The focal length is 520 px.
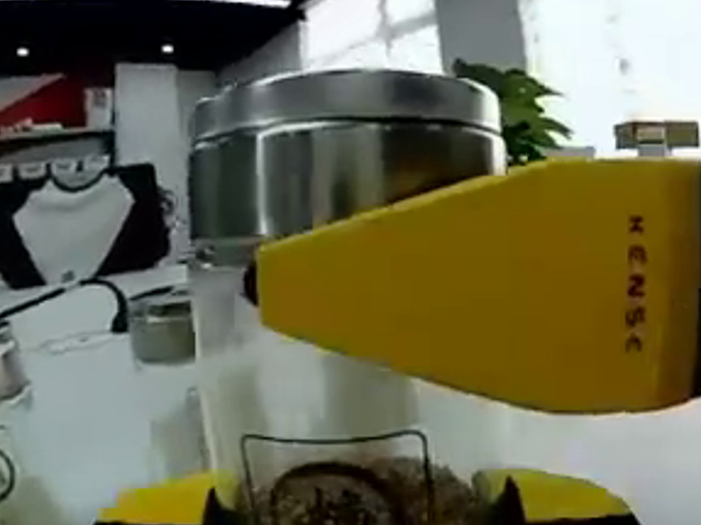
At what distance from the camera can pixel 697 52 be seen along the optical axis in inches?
69.70

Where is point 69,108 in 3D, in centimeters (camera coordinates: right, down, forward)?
(-290.5, -156.0, 455.9)

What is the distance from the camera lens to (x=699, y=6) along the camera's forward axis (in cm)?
169.4

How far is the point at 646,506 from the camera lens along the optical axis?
0.152m

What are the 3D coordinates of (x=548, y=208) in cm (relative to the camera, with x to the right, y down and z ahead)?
(1.9, -0.5, 4.6)

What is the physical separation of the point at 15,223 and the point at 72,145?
4.077m

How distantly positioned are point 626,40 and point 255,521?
8.603 feet

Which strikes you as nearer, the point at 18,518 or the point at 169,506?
the point at 169,506

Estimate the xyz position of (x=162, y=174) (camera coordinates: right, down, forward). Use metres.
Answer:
(-1.922, -0.887, 4.947)

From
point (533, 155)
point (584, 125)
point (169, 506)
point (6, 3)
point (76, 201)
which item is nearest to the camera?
point (169, 506)

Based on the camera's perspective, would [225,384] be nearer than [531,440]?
Yes

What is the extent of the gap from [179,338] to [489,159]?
0.134 metres

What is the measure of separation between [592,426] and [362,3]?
3.966 meters

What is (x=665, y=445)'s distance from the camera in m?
0.190

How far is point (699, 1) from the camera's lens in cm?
168.6

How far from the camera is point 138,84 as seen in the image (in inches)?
190.72

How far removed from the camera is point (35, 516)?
5.30 inches

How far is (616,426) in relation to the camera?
0.716 ft

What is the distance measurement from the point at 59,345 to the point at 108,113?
4.906 m

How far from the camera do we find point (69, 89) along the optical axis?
4.567m

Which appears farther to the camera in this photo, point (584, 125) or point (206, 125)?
point (584, 125)

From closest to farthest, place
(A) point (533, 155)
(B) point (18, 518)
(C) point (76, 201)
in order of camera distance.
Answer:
(B) point (18, 518), (A) point (533, 155), (C) point (76, 201)

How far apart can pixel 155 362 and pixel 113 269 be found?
1015 mm
